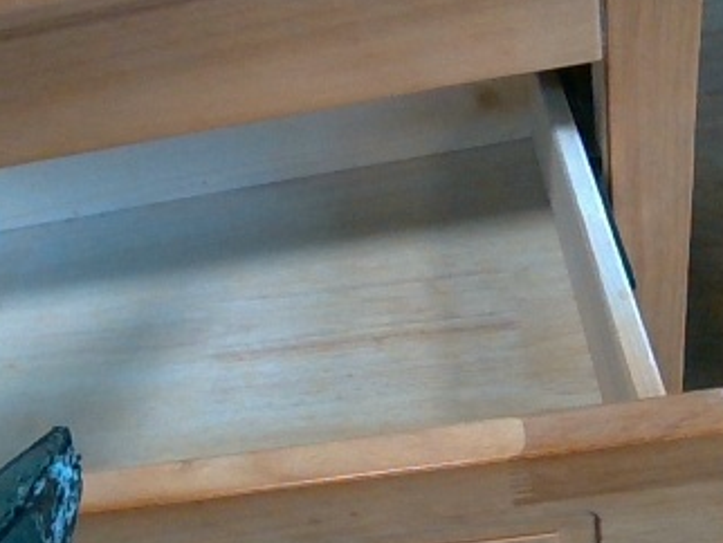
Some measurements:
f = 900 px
[request] Depth of the open drawer at column 589, row 250 from the viewer?
[reply] 332 millimetres
[request] Sideways, where's the open drawer at column 589, row 250 compared to the fingertips?
[reply] right: 78 millimetres
